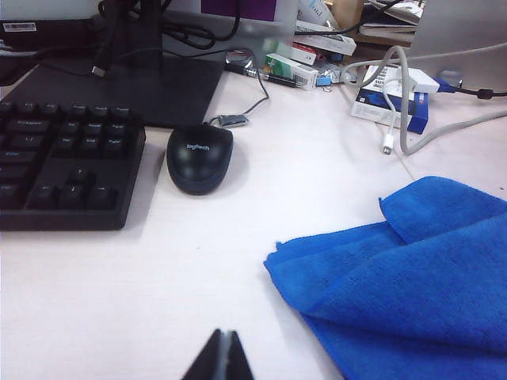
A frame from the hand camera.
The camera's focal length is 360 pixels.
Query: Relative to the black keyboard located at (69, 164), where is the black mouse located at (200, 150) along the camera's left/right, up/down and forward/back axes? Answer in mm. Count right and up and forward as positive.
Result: (102, 14, 29)
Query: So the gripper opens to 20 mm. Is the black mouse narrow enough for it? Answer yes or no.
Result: No
